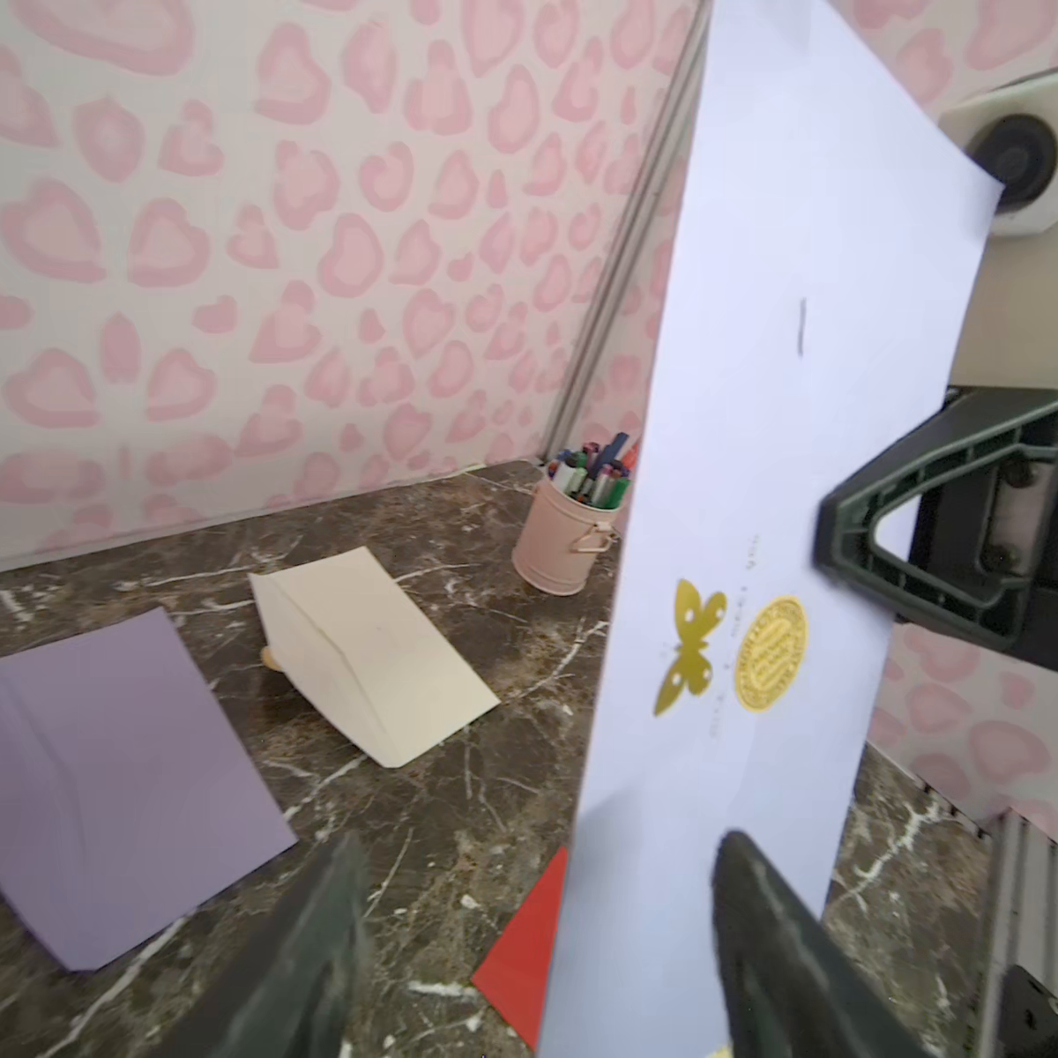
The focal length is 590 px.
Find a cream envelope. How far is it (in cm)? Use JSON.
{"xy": [360, 648], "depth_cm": 52.2}
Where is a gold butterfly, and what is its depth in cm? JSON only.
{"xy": [695, 622], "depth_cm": 11.8}
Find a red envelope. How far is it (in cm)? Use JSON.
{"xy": [513, 972], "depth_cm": 37.0}
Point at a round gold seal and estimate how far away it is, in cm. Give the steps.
Pixel: (771, 651)
Edge pixels: (750, 710), (791, 597)
Span in the image = √((791 − 750)² + (710 − 597)²) = 120 px
True span ≈ 2.6 cm
Depth = focal length × true span / span in the image = 590 × 2.6 / 120 = 12.8 cm
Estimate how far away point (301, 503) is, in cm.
65.6
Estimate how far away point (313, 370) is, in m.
0.603
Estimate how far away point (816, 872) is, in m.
0.171
